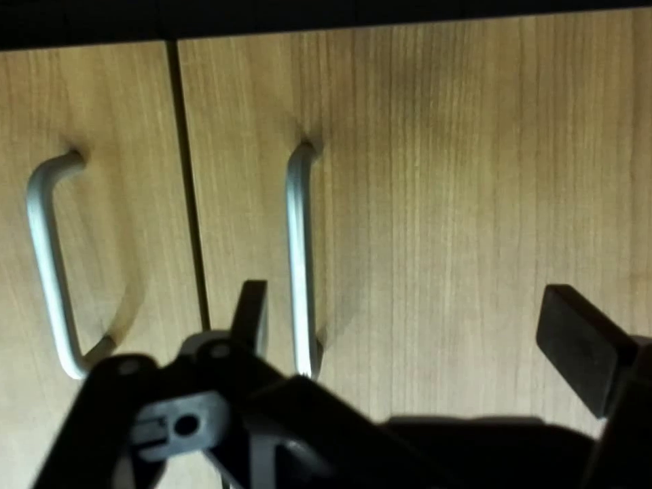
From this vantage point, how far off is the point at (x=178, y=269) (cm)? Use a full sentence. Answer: The z-distance from the camera to the point at (x=178, y=269) is 23.4 centimetres.
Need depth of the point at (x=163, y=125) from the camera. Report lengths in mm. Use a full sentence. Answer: The point at (x=163, y=125) lies at roughly 215 millimetres from the camera.
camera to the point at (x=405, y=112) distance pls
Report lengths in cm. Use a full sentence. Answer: From where the picture was taken, the point at (x=405, y=112) is about 20.4 centimetres away.
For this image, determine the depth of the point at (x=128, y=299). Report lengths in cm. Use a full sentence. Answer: The point at (x=128, y=299) lies at roughly 24.2 centimetres from the camera.
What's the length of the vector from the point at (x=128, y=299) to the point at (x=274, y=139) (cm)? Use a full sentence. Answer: The point at (x=274, y=139) lies at a distance from the point at (x=128, y=299) of about 10.8 centimetres.
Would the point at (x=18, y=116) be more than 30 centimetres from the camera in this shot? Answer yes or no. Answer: No.
